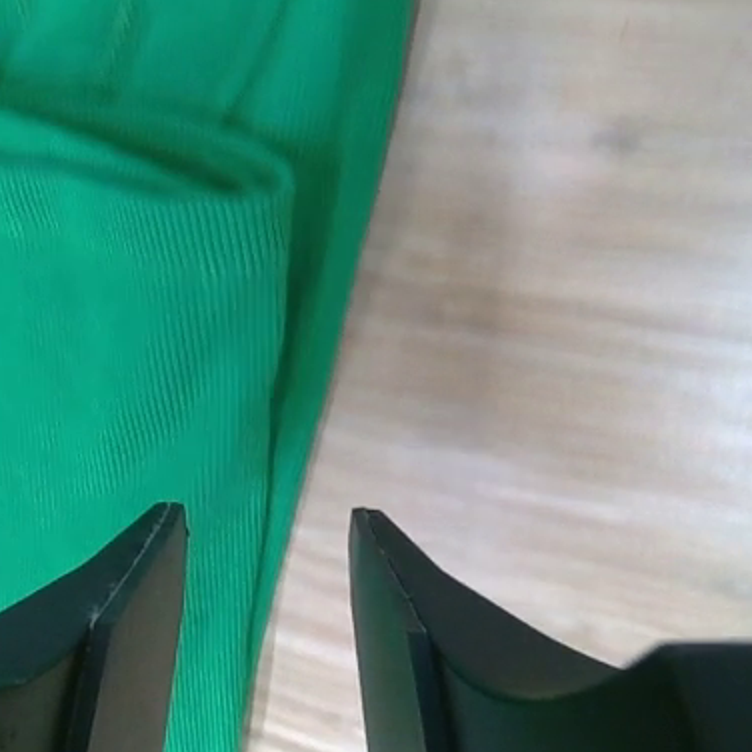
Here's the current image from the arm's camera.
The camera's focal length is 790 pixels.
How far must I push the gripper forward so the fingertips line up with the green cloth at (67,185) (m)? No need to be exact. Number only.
0.06
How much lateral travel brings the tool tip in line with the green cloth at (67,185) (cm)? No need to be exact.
left: 4
